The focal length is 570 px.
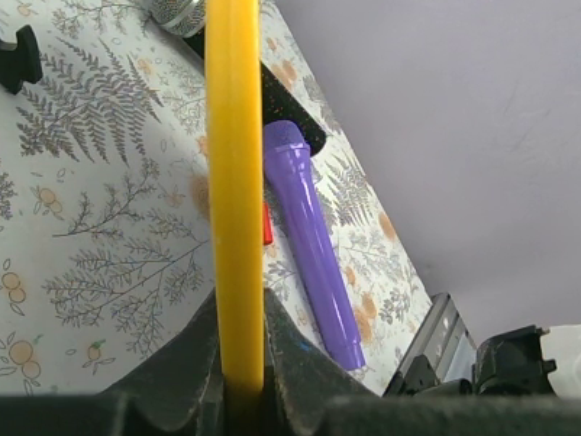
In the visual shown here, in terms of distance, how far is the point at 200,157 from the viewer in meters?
0.466

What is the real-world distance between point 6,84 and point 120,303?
0.474 ft

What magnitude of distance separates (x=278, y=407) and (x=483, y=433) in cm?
4.6

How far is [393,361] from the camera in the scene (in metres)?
0.606

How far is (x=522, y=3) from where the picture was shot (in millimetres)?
708

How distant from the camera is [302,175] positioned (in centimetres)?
52.2

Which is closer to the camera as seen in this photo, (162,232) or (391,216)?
(162,232)

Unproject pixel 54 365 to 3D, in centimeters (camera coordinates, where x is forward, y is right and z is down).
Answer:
(27.6, -11.9, 7.4)

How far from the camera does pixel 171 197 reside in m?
0.413

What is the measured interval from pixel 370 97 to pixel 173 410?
2.517ft

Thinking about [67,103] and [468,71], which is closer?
[67,103]

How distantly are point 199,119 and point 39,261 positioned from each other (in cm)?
22.9

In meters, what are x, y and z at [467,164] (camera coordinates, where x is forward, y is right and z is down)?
(0.774, 0.234, -0.071)

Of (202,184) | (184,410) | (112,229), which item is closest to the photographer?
(184,410)

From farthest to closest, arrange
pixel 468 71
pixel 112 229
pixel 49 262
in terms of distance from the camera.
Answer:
pixel 468 71 → pixel 112 229 → pixel 49 262

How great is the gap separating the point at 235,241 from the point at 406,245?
2.570ft

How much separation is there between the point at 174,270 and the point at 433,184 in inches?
19.90

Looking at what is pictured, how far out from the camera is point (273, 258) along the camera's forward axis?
1.610 ft

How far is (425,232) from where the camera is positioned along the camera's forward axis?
32.30 inches

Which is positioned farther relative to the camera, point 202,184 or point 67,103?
point 202,184

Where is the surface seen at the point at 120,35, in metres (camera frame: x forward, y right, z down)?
(0.447, -0.136, -0.146)

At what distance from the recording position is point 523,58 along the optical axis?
2.361ft

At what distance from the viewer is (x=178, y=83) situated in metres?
0.489
